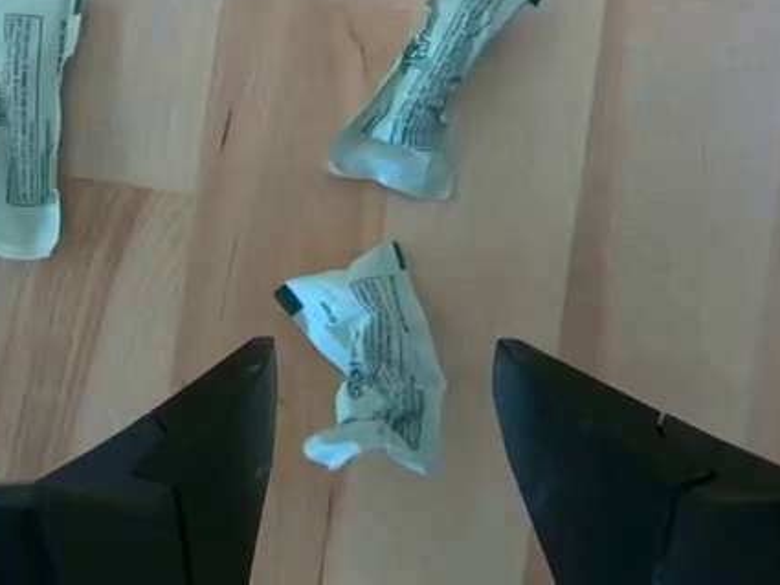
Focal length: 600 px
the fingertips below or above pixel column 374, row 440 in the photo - above
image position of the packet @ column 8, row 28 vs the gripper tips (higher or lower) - higher
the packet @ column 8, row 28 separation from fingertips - 4.5 inches
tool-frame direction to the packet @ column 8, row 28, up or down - up
